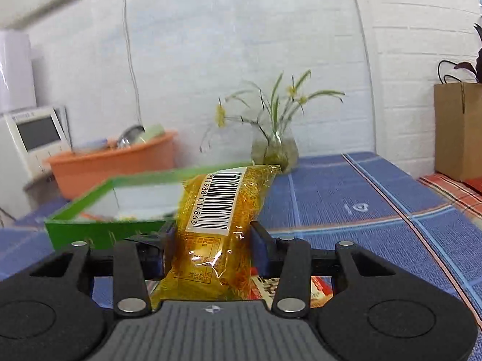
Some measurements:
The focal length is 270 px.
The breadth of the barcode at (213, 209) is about 2 cm.
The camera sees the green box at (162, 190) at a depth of 49 cm.
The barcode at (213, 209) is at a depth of 13 cm.
